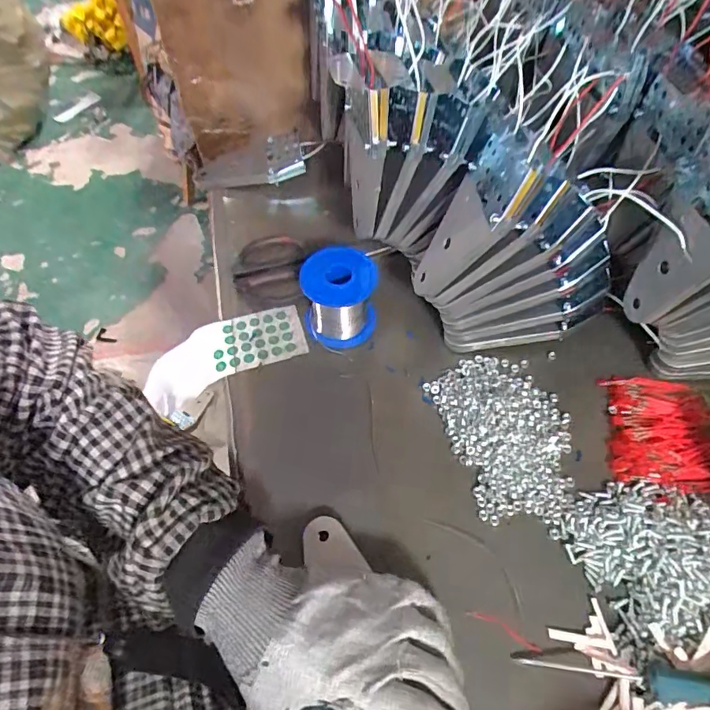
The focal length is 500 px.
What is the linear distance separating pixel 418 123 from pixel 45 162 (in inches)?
100.46

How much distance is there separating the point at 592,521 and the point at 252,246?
0.400 meters

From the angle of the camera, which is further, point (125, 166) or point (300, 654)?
point (125, 166)

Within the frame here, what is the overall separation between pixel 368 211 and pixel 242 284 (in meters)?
0.159

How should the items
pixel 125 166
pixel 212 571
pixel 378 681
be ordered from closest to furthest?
pixel 378 681 → pixel 212 571 → pixel 125 166

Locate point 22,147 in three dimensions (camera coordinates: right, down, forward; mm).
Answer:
(-1556, -973, 2328)

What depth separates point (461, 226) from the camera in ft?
1.178

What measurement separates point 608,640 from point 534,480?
0.110m

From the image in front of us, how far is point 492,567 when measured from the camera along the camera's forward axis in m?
0.352

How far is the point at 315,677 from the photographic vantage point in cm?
25.9

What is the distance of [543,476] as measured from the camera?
0.382 m

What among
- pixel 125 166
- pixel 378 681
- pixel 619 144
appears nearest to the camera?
pixel 378 681

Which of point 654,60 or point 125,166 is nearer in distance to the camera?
point 654,60

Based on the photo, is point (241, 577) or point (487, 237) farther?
point (487, 237)

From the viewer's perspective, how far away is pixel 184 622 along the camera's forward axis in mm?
417

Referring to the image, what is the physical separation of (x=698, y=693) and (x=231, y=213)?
0.574 meters

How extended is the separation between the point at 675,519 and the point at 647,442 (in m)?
0.060

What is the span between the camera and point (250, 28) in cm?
55.1

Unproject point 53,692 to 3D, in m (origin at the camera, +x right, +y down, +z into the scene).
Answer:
(-0.135, 0.151, 0.223)

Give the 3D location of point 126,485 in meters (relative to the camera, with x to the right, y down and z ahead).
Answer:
(-0.144, 0.082, 0.314)

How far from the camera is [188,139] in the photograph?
4.277ft

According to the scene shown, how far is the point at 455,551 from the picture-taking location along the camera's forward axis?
0.358m

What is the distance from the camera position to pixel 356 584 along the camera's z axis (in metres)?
0.303
